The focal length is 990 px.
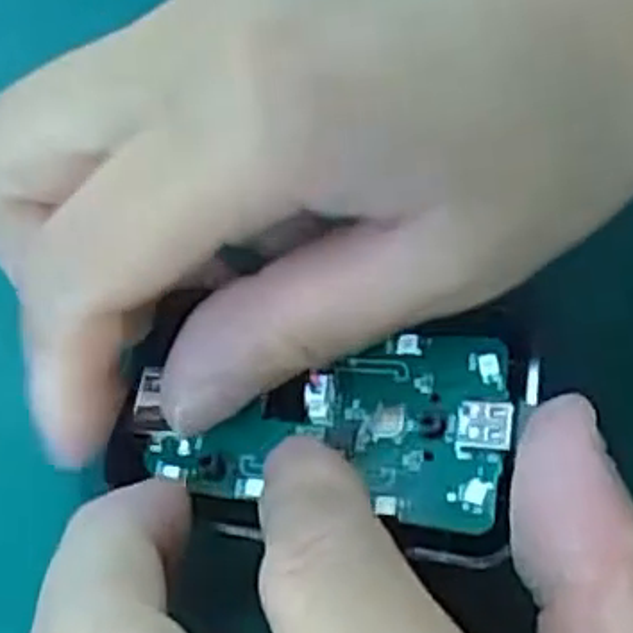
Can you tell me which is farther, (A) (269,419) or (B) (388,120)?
(A) (269,419)

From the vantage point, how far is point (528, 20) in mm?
139

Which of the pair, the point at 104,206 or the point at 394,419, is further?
the point at 394,419

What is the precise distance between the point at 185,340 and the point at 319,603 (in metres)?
0.05

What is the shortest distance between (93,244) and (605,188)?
0.07 metres

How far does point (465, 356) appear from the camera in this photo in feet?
0.55

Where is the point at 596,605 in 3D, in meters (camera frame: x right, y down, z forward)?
(0.036, 0.037, 0.136)

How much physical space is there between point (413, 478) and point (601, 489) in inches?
1.16

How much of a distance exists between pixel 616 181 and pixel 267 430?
6.8 centimetres

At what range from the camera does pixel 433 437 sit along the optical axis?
0.16 meters

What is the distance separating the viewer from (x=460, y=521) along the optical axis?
15.5 cm

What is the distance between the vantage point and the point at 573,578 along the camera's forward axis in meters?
0.14

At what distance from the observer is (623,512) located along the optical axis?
0.463 ft

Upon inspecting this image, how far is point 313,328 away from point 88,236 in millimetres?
39

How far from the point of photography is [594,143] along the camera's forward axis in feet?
0.48

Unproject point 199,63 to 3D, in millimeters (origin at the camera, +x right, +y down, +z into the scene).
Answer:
(-16, -35, 135)

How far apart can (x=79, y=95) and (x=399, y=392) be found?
0.07 m

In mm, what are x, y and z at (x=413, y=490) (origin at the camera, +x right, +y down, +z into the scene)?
(15, 27, 159)

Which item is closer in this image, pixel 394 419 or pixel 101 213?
pixel 101 213

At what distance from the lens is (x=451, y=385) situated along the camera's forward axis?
0.542 ft

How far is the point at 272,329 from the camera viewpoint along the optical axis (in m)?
0.15
